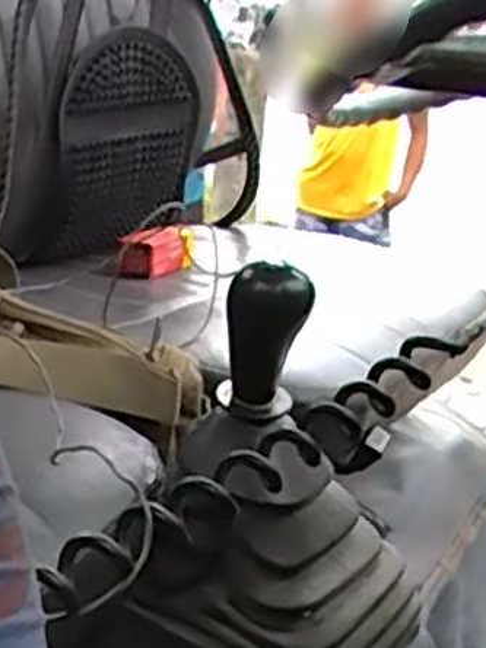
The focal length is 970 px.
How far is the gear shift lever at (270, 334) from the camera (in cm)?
53.6
